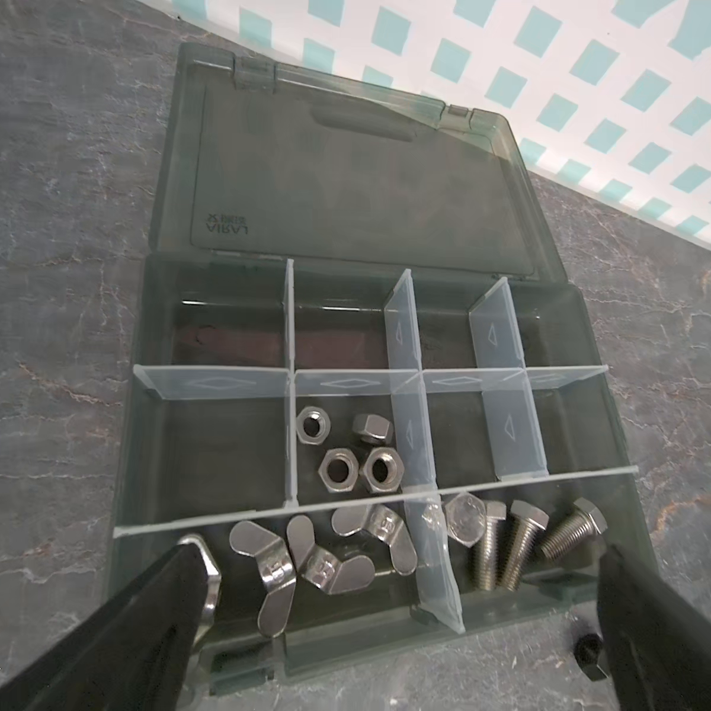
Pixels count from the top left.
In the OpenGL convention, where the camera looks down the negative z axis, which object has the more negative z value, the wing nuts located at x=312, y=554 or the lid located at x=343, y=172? the lid
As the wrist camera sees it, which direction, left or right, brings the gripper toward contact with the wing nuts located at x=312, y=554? left
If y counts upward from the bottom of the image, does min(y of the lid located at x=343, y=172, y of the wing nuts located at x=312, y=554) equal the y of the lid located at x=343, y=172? no
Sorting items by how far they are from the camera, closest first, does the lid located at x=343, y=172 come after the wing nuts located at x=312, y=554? yes
